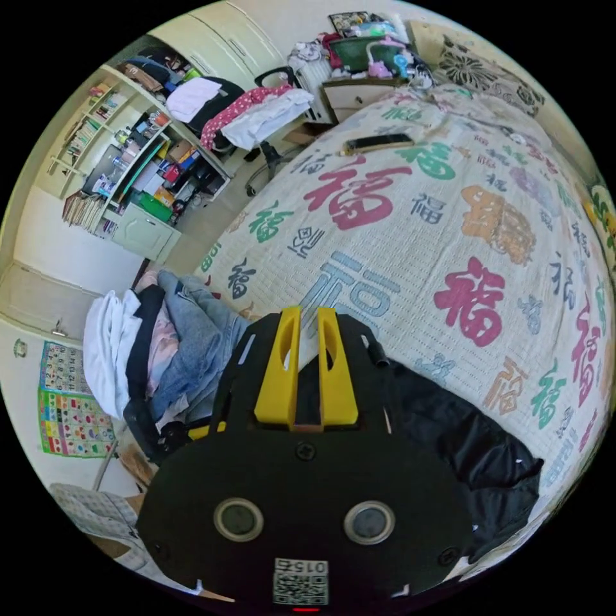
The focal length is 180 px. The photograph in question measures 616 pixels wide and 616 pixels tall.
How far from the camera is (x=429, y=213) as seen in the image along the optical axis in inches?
9.73

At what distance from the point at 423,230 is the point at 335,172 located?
0.248 m

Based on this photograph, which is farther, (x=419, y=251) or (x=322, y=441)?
(x=419, y=251)

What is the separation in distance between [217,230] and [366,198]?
4.322 feet

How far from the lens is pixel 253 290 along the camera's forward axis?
1.110 feet

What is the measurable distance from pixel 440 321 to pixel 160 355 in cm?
40.9

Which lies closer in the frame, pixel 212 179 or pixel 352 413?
pixel 352 413

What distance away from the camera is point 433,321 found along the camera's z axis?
21.6cm

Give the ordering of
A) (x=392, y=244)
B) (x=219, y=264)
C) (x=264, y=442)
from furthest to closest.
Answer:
(x=219, y=264)
(x=392, y=244)
(x=264, y=442)

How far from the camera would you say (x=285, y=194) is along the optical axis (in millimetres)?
385

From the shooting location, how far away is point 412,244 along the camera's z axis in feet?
0.816

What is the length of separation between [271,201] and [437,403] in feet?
1.707

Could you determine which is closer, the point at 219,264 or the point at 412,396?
the point at 412,396

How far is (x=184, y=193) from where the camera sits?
151.3 centimetres

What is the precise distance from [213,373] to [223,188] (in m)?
1.866

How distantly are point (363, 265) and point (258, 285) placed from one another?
195 mm

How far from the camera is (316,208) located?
0.335m

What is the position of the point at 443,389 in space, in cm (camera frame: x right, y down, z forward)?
(18.1, 10.3, 19.1)

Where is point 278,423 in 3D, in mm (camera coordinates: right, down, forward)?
(-11, 40, 58)

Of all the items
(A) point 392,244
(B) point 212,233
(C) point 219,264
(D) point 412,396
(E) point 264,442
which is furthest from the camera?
(B) point 212,233

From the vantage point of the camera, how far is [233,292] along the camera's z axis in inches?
14.10

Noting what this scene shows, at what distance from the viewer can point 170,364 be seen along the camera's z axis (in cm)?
21.3

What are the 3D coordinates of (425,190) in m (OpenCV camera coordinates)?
(0.222, -0.233, 0.257)
